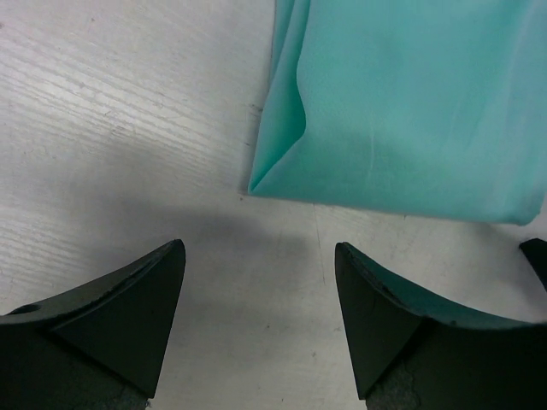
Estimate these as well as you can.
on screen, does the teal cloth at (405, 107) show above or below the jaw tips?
The teal cloth at (405, 107) appears above the jaw tips in the image.
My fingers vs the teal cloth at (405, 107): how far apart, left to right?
About 2.5 inches right, I think.
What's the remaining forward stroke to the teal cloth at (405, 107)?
Still 2.0 inches.
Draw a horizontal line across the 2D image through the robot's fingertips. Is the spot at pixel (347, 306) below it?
Yes.
